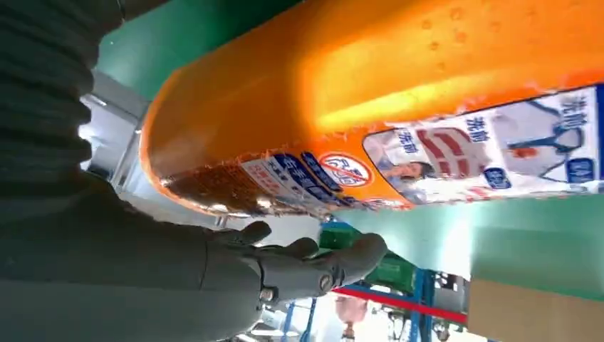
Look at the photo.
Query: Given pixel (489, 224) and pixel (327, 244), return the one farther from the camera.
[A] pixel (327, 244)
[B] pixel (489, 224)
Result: [A] pixel (327, 244)
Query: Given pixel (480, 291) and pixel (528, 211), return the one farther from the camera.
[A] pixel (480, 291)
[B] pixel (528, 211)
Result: [A] pixel (480, 291)
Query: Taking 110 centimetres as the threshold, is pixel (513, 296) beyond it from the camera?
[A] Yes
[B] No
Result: [B] No
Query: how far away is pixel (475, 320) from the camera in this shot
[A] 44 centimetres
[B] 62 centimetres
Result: [B] 62 centimetres
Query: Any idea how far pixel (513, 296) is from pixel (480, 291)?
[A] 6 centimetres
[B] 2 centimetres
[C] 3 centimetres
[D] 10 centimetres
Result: [A] 6 centimetres
